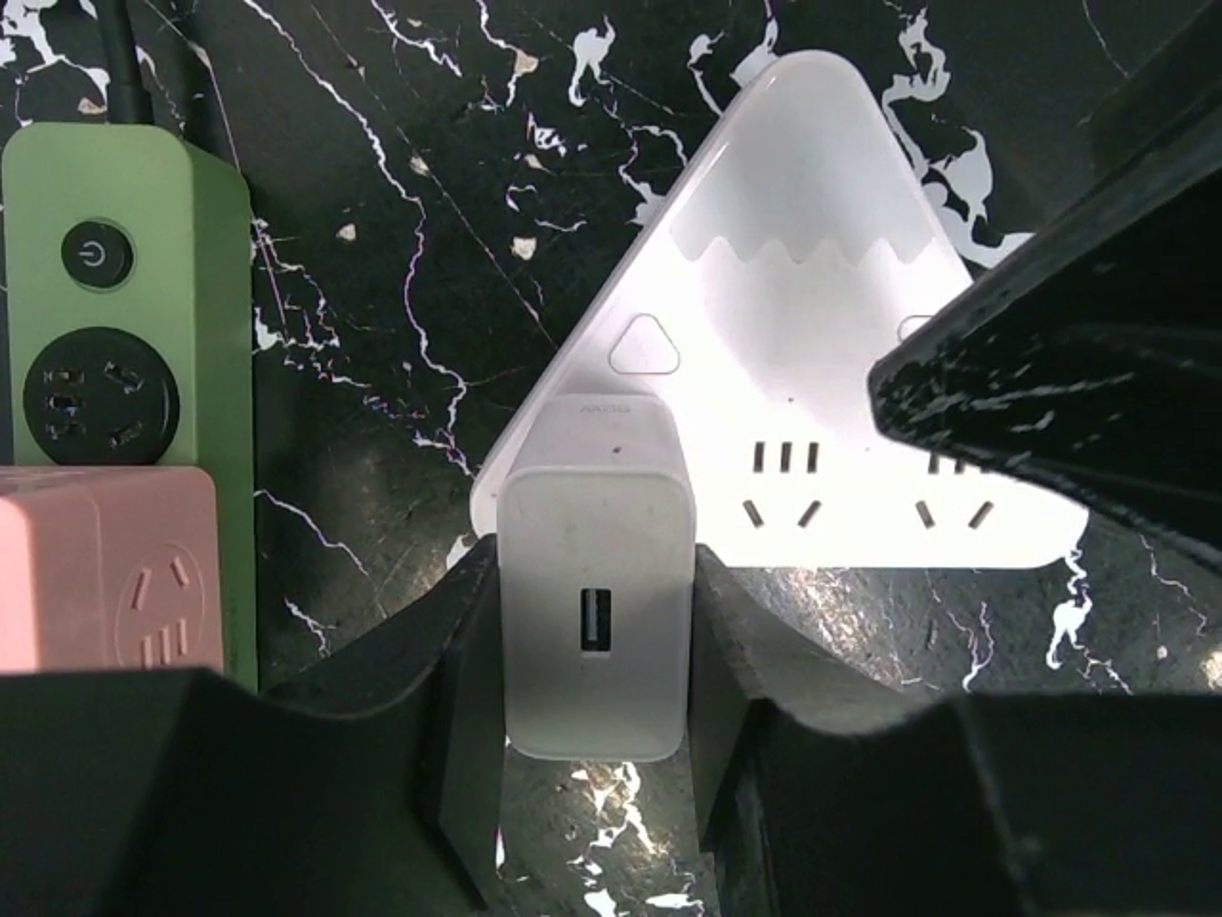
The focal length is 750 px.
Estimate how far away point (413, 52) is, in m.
0.20
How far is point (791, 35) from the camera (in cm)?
20.1
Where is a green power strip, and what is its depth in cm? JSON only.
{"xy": [172, 281], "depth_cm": 17.7}
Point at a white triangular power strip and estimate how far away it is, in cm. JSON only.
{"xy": [795, 253], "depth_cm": 16.0}
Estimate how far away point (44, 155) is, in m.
0.17
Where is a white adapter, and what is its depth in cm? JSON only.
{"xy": [596, 507], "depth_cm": 11.7}
